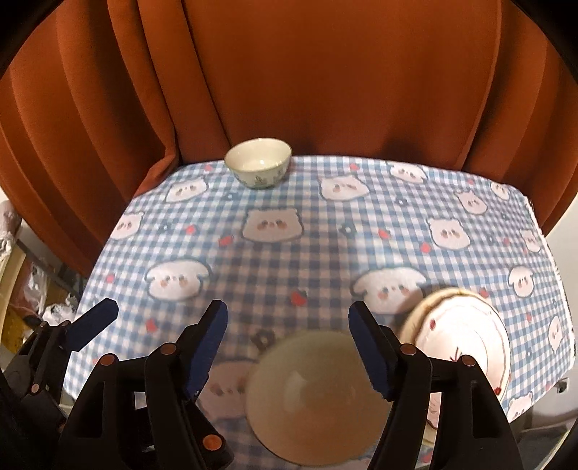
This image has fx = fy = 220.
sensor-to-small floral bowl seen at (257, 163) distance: 42.5 cm
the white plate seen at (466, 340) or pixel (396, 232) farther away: pixel (396, 232)
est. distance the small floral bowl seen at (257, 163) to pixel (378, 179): 25.5 cm
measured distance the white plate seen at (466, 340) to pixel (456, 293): 6.7 cm
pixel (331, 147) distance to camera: 45.7 cm
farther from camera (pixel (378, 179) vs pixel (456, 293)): pixel (378, 179)
